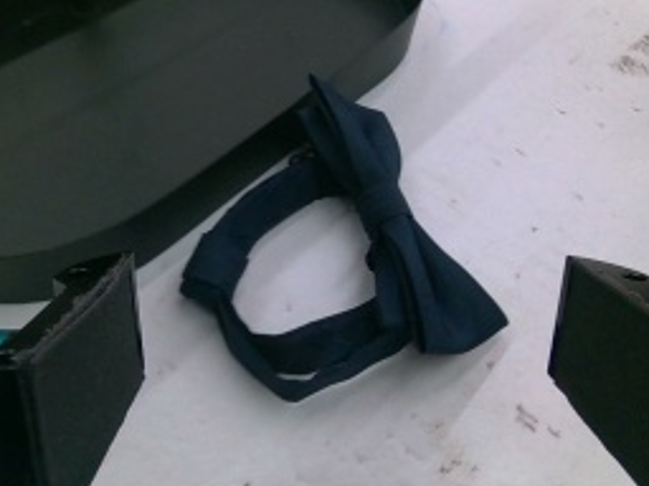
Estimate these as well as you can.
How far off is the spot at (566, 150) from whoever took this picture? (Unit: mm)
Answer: The depth is 266 mm.
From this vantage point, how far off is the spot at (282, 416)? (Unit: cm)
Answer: The depth is 17.4 cm.
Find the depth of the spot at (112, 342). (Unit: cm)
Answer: Its depth is about 8.7 cm.
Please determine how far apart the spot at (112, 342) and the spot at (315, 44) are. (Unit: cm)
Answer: Just about 23.5 cm.
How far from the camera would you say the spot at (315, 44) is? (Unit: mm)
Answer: Depth: 288 mm.
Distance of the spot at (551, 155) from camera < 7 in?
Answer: No.
